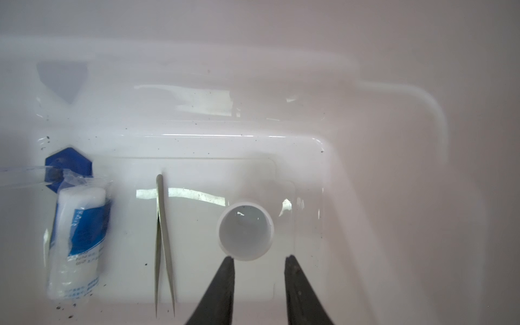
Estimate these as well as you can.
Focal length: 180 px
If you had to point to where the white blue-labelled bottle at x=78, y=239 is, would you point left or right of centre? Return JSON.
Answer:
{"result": "left"}
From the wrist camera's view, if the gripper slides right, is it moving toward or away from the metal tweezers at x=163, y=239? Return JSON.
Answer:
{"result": "away from"}
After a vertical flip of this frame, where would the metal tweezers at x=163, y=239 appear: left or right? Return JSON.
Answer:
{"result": "left"}
